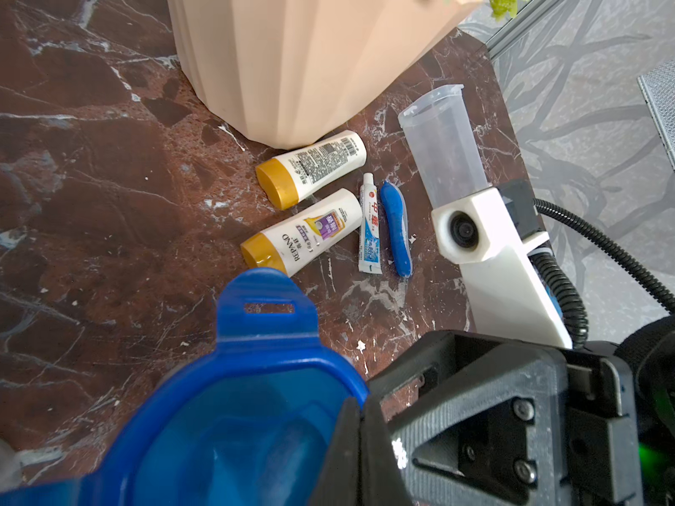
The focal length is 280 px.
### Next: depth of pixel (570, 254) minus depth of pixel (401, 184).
232 millimetres

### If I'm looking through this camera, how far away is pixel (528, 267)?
126 millimetres

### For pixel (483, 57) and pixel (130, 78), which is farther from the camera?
pixel (483, 57)

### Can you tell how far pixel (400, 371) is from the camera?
139 millimetres

